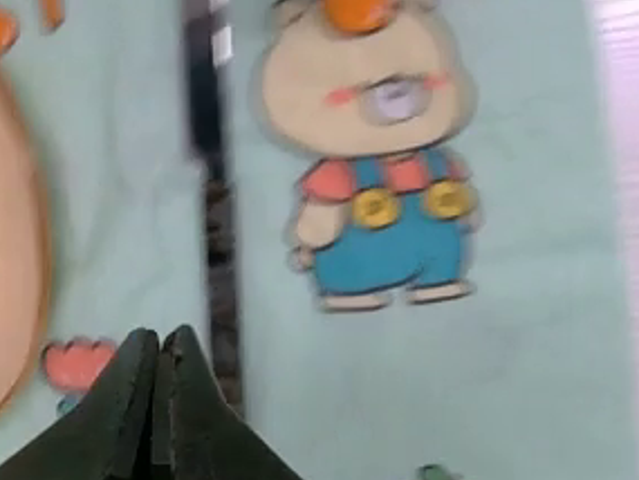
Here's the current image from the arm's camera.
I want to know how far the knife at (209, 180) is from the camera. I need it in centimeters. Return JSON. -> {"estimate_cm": 33}
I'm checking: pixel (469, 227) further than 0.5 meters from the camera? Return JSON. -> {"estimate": false}
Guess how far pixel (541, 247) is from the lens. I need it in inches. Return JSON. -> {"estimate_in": 12}
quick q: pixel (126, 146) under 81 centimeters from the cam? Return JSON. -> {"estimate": true}
